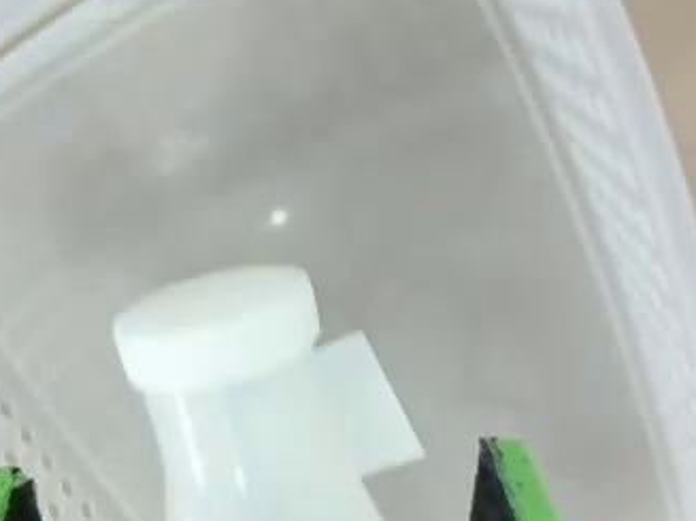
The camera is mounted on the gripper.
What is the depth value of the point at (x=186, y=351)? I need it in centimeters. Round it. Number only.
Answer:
18
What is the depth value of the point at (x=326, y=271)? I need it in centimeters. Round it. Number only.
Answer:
22
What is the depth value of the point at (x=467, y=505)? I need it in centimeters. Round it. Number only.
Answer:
26
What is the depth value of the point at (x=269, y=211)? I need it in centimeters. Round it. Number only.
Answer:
22
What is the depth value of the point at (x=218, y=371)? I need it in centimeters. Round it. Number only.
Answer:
18
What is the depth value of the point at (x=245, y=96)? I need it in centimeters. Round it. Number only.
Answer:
20
